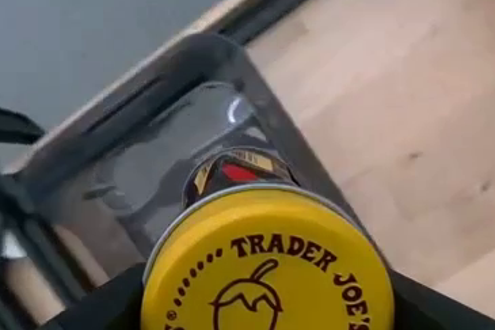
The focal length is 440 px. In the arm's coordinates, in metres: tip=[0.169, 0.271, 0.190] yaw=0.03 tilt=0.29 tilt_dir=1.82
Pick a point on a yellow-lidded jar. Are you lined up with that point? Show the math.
Yellow-lidded jar: pixel (266, 308)
Spot straight below the gripper: (255, 289)
Offset right in the image: about 0.001 m
Offset up in the image: about 0.004 m
Image right, in the arm's axes = (cos(yaw), sin(yaw)) = (cos(0.03), sin(0.03)) = (1.000, 0.030)
Image up, in the arm's axes = (-sin(yaw), cos(yaw)) = (-0.030, 1.000)
Move = offset right * image right + offset up * image up = 0.001 * (1.000, 0.030) + 0.004 * (-0.030, 1.000) = (0.001, 0.004) m
Goal = tip + move = (0.169, 0.271) + (0.001, 0.004) = (0.170, 0.275) m
Length of the move = sqrt(0.001^2 + 0.004^2) = 0.004 m
Lined up (within 0.02 m)? 0.004 < 0.02, so yes
